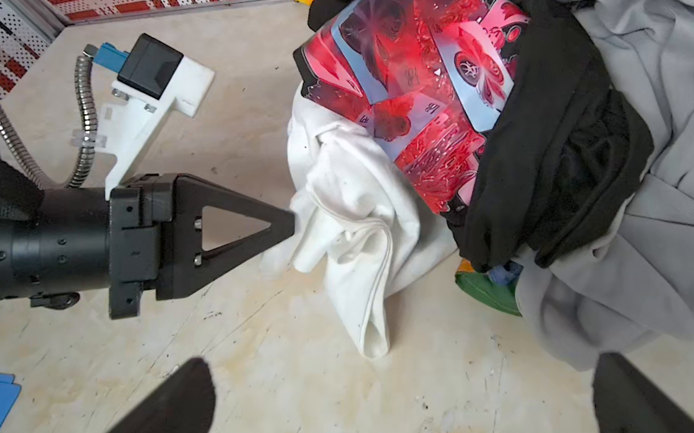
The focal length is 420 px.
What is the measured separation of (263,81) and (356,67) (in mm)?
276

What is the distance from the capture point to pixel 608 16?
8.41 inches

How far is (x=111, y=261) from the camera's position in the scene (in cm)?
24.2

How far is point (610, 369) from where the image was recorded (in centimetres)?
8.4

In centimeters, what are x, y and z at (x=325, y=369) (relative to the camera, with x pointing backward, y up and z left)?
(-33.7, -10.3, 1.2)

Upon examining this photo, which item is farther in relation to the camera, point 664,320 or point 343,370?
point 343,370

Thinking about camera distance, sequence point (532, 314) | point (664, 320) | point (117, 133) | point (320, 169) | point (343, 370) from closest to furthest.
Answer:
point (664, 320) → point (532, 314) → point (117, 133) → point (320, 169) → point (343, 370)

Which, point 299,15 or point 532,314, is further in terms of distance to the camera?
point 299,15

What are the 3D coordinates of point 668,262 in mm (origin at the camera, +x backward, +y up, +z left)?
(-203, -23, -170)

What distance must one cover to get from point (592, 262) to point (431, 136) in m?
0.114

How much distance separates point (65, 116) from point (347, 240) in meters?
0.519

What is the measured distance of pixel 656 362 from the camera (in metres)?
0.257

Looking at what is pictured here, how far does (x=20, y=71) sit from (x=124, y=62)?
28.19 inches

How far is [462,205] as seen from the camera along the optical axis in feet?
0.876

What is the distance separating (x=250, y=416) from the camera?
343mm

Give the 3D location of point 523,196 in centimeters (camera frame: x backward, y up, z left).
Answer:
(-23.1, 1.1, -10.3)

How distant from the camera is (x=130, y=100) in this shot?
26.5 centimetres

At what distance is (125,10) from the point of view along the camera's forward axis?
30.17 inches

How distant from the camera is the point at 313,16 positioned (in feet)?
1.307

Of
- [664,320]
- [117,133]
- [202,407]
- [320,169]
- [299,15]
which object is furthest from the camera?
[299,15]

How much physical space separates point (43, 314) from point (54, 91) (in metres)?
0.362

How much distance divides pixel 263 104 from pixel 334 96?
231mm

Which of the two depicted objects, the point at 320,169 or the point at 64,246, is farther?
the point at 320,169
